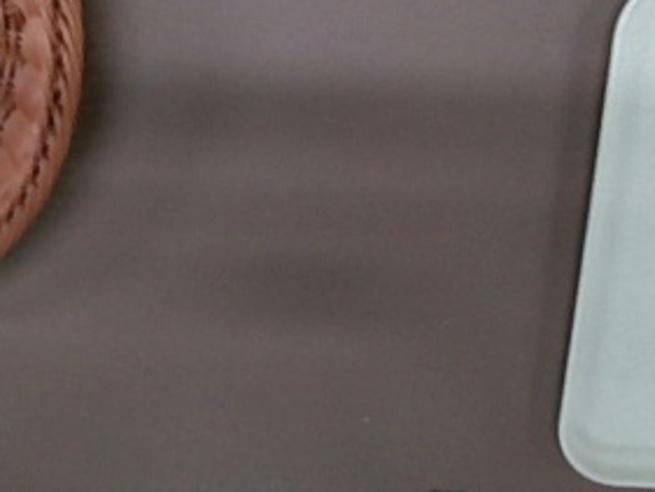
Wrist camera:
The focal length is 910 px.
**Range to the surface at [311, 448]?**
50.3cm.

**Is the surface at [646, 311] less than 20cm from the camera?**
No.

**please estimate depth for the surface at [395, 285]**
46.9cm.

**what depth is the surface at [12, 411] at**
49.6cm.

**Check: the surface at [278, 87] nearer than 20cm to camera?**
No.

**Let me know the depth of the surface at [173, 404].**
49.4cm.

**Depth reading at the surface at [649, 110]?**
43.5cm.

